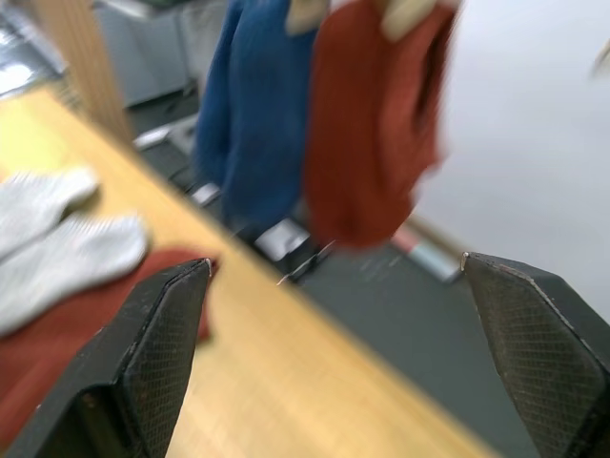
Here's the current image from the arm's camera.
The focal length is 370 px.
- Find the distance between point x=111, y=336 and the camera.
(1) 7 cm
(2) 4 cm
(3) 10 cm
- (1)
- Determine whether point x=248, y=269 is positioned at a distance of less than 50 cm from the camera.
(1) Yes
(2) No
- (1)
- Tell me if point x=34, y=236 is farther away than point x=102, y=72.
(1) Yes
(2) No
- (2)
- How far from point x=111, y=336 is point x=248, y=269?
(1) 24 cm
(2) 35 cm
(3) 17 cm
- (1)
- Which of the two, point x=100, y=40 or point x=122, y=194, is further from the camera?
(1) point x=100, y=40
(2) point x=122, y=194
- (1)
